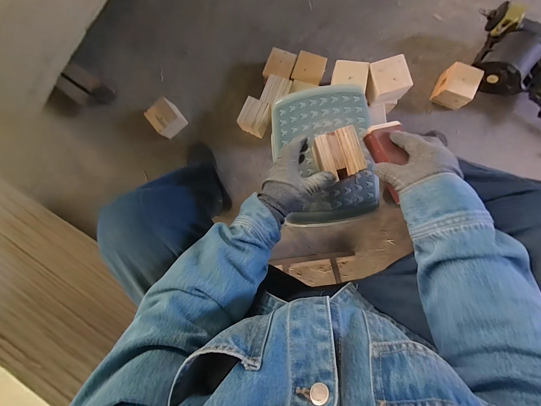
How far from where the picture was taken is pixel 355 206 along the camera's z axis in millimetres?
512

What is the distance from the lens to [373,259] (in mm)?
795

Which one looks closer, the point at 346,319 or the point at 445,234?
the point at 346,319

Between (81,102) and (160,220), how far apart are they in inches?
37.97

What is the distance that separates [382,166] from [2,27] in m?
1.411

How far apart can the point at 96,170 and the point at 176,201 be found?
3.067 ft

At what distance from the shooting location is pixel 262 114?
0.774m

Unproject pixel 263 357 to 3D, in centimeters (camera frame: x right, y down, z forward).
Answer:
(-0.6, 13.9, 20.8)

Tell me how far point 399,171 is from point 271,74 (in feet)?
1.899

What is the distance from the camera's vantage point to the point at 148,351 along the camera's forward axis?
0.249 metres

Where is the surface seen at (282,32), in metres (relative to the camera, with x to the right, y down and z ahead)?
(0.044, -0.641, 0.866)

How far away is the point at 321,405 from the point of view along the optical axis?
0.190m

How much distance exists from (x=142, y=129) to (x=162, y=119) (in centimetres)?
23.7

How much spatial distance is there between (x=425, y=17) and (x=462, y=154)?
0.485 metres

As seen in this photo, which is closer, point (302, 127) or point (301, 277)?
point (302, 127)

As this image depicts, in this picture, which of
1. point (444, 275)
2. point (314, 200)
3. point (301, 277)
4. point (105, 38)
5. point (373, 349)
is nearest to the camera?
point (373, 349)

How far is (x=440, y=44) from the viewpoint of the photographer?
0.782 metres

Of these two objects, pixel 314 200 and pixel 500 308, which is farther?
pixel 314 200

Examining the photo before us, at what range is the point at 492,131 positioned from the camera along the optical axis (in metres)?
0.757

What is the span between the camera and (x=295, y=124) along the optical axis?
53.3 cm

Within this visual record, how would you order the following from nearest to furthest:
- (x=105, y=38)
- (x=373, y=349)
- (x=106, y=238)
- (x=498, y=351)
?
(x=373, y=349) < (x=498, y=351) < (x=106, y=238) < (x=105, y=38)

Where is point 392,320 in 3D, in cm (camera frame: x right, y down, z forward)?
(18.6, 17.9, 35.2)

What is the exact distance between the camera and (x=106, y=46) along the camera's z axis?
37.04 inches
